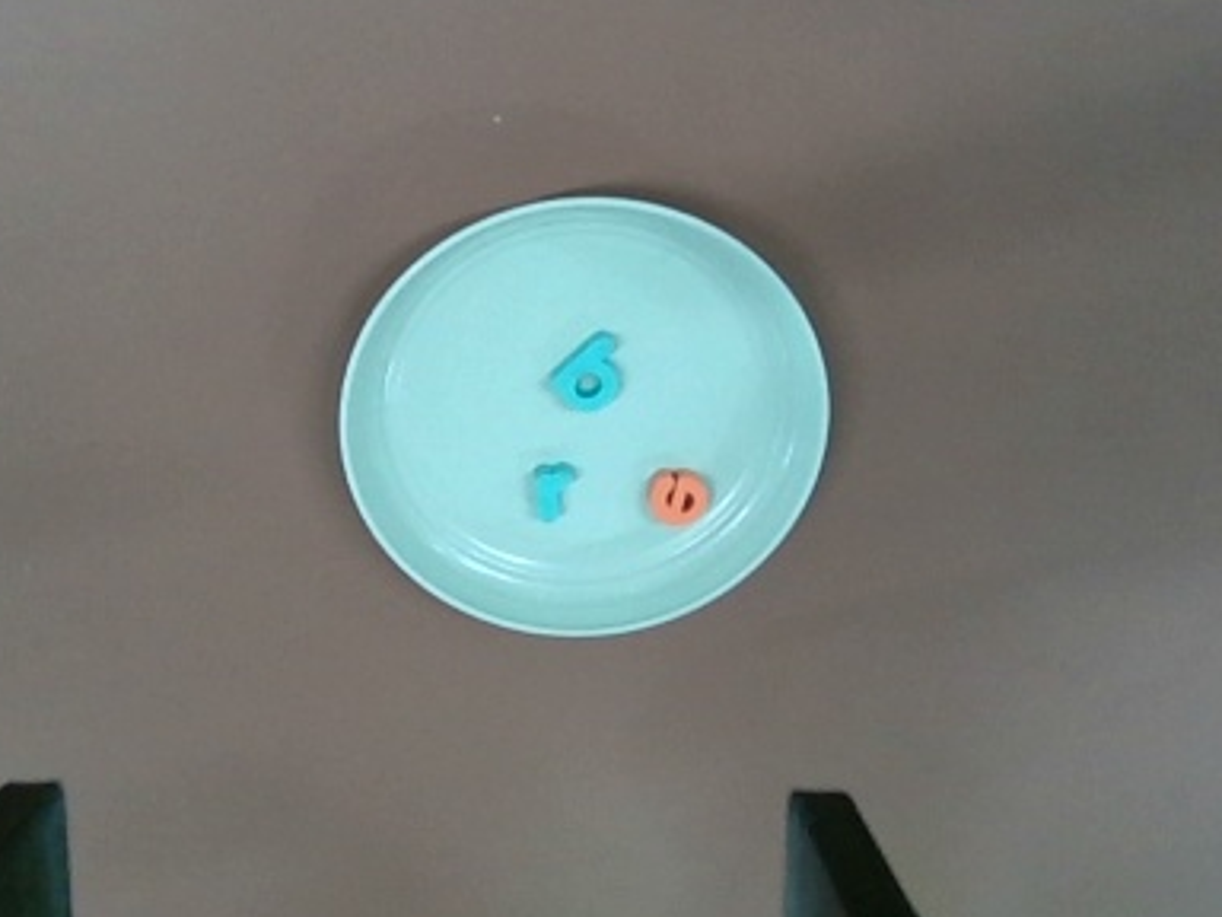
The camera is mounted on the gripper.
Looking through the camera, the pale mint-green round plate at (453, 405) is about 20.3 in away.
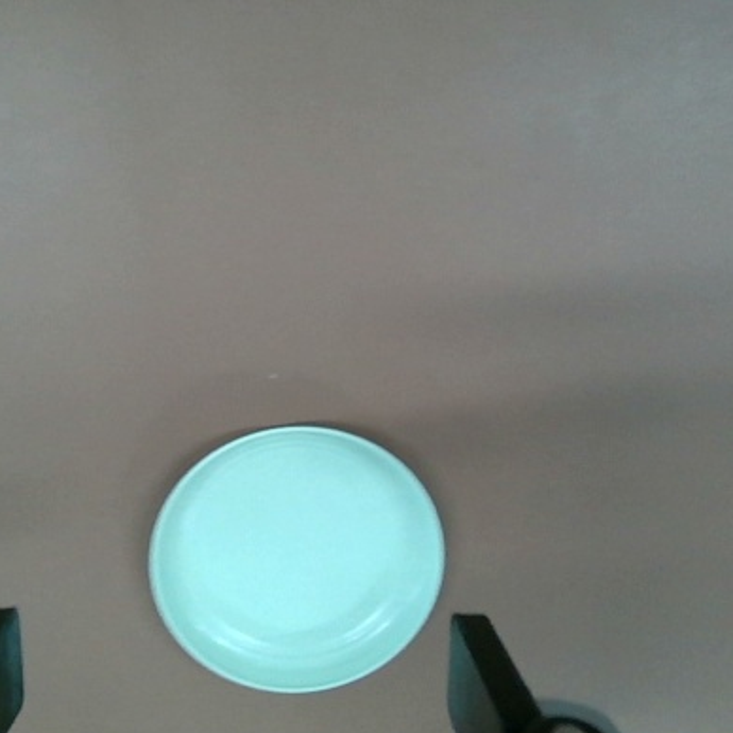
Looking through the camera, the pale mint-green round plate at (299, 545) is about 20.2 in away.
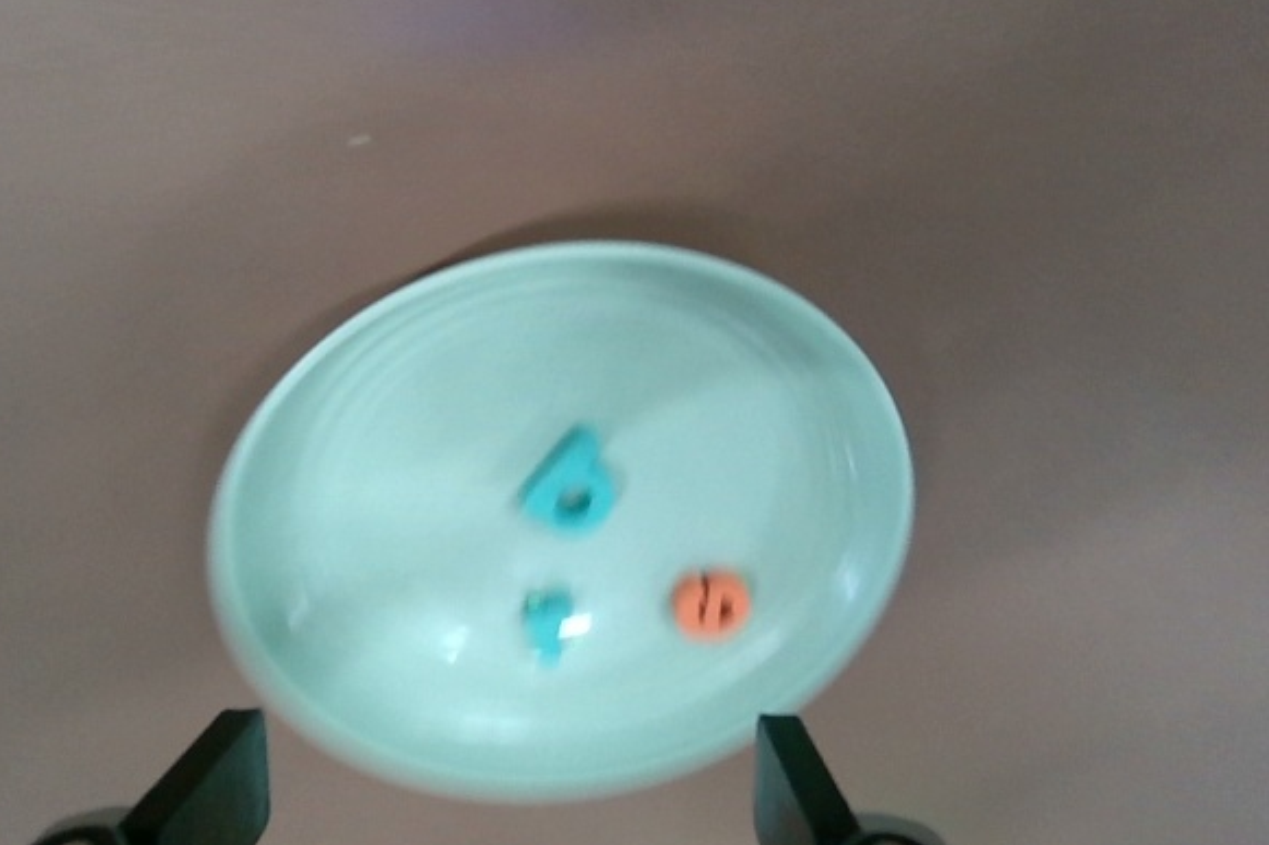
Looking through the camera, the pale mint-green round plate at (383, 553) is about 10.1 in away.
